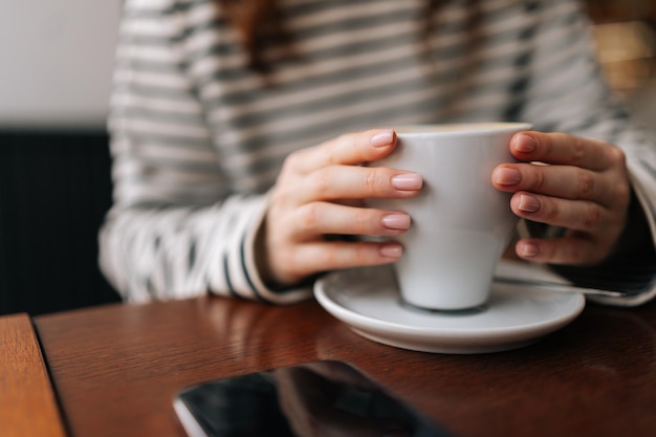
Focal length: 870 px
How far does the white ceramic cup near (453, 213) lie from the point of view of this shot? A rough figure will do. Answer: around 48 centimeters
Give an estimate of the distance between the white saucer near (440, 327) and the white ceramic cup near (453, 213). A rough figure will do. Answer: around 6 centimeters
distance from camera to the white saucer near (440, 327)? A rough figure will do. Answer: around 49 centimeters
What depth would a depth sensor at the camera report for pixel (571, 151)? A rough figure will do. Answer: around 52 centimeters
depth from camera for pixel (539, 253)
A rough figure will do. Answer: around 52 centimeters
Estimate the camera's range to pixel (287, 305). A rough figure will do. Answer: around 59 centimeters
